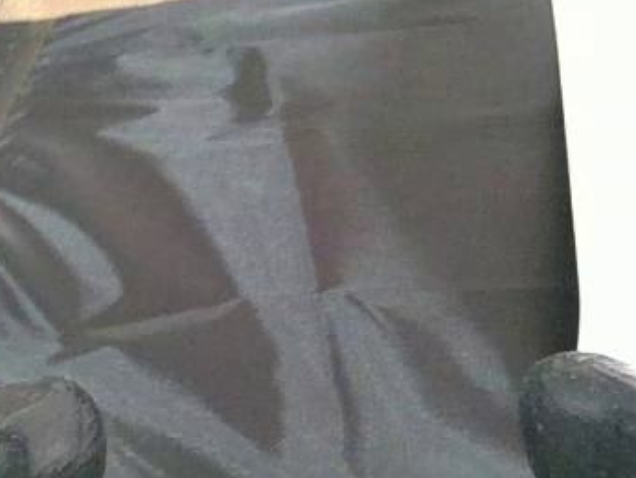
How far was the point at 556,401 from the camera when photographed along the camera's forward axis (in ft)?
0.31

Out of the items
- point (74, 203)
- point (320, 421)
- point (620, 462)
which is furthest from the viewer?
point (74, 203)

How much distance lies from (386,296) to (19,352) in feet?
0.34

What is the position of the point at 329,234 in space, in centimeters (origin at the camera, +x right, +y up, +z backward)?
(0.4, 0.1, -23.8)

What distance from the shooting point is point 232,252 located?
0.23 meters

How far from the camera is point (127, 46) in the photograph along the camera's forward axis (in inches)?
14.39

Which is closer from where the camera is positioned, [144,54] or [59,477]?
[59,477]

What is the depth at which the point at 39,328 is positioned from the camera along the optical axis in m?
0.21

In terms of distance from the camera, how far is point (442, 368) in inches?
7.61

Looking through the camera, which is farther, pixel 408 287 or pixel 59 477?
pixel 408 287

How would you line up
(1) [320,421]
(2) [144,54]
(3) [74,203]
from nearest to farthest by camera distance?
1. (1) [320,421]
2. (3) [74,203]
3. (2) [144,54]

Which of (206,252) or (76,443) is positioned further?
(206,252)

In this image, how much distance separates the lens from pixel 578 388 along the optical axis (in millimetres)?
91

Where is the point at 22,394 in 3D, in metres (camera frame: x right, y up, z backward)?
(-0.035, -0.018, -0.085)

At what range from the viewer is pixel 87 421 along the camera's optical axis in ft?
0.30

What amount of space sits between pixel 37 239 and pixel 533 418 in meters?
0.19

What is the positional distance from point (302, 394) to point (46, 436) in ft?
0.38

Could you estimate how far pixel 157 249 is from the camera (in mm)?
235

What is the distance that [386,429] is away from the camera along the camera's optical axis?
182 millimetres

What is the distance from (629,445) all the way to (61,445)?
62mm

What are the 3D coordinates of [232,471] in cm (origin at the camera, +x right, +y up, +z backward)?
(-2.0, -5.6, -17.4)

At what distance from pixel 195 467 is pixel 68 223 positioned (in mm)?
111

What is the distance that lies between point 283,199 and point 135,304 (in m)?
0.07
